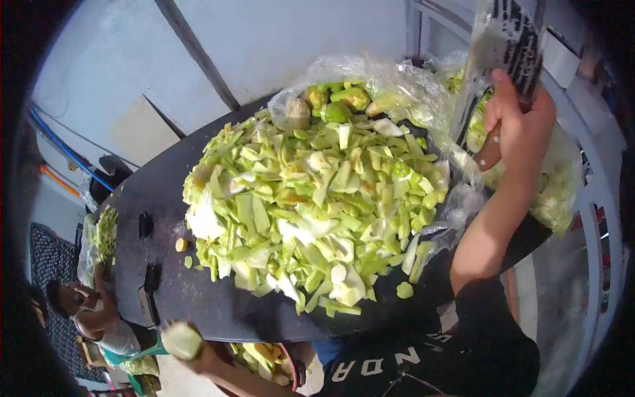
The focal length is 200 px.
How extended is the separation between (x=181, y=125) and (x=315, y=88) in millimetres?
1136

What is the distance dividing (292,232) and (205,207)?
7.65 inches

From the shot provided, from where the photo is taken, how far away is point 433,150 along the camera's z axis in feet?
1.463

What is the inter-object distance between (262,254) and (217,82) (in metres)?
1.195

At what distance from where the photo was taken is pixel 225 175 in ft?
1.265

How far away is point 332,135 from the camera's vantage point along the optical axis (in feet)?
1.523

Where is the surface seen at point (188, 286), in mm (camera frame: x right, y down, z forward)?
(-384, 250, 431)

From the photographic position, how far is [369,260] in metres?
0.377

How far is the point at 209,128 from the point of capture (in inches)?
24.94

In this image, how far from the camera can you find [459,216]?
0.327m

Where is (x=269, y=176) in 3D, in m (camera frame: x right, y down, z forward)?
(-0.111, -0.041, 0.385)

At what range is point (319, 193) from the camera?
372 mm

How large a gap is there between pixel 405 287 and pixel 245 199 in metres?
0.351

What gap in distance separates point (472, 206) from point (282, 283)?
1.349ft

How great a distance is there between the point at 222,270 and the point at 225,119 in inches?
20.68

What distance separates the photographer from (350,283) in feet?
1.172

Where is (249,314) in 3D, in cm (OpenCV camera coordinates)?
(-17.5, 27.0, 38.7)

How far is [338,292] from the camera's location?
0.360 metres
